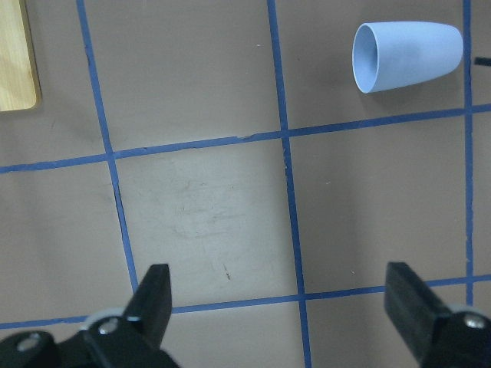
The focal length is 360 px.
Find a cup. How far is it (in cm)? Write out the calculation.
Location: (396, 54)
Edge pixels: (405, 21), (409, 84)
Size in pixels = √((409 − 405)² + (84 − 21)²) = 63 px
True size ≈ 6.9 cm
Depth = focal length × true size / size in pixels = 360 × 6.9 / 63 = 39.4 cm
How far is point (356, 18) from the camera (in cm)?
45.0
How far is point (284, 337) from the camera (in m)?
0.535
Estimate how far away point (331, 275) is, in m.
0.515
